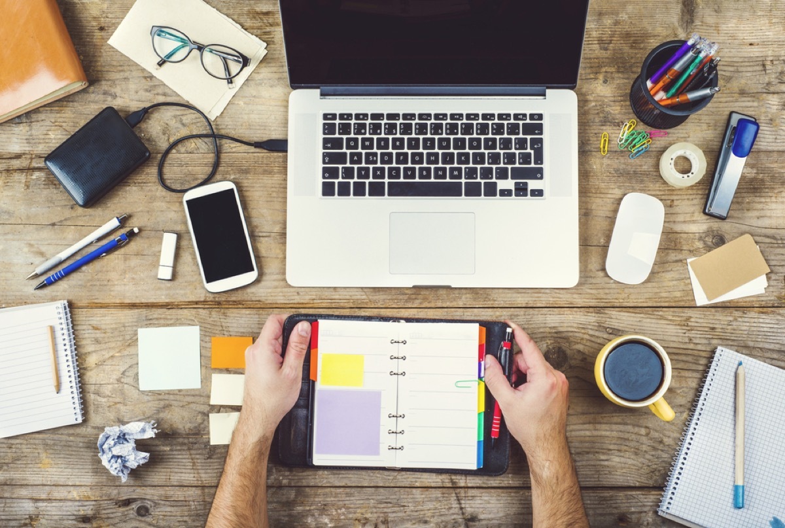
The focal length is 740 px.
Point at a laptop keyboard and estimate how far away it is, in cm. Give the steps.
Pixel: (433, 155)
Opposite edges: (322, 155), (541, 155)
Size in pixels = 541 - 322 = 219 px
True size ~ 26.9 cm
Distance from the camera = focal length * true size / size in pixels = 740 * 26.9 / 219 = 90.9 cm
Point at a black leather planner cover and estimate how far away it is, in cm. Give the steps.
Pixel: (303, 405)
Opposite edges: (292, 407), (492, 407)
Size in pixels = 492 - 292 = 200 px
True size ~ 24.6 cm
Distance from the camera = focal length * true size / size in pixels = 740 * 24.6 / 200 = 91.0 cm
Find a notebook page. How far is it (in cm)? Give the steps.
Pixel: (439, 395)
Opposite edges: (437, 468), (440, 323)
Size in pixels = sqrt((440 - 437)**2 + (468 - 323)**2) = 145 px
True size ~ 17.5 cm
Distance from the camera = focal length * true size / size in pixels = 740 * 17.5 / 145 = 89.3 cm
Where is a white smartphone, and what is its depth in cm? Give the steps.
Pixel: (220, 237)
Opposite edges: (207, 186), (233, 288)
Size in pixels = sqrt((233 - 207)**2 + (288 - 186)**2) = 105 px
True size ~ 13.1 cm
Distance from the camera = focal length * true size / size in pixels = 740 * 13.1 / 105 = 92.3 cm
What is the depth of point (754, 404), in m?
0.90
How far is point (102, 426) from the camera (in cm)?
92.4
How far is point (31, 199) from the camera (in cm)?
94.1
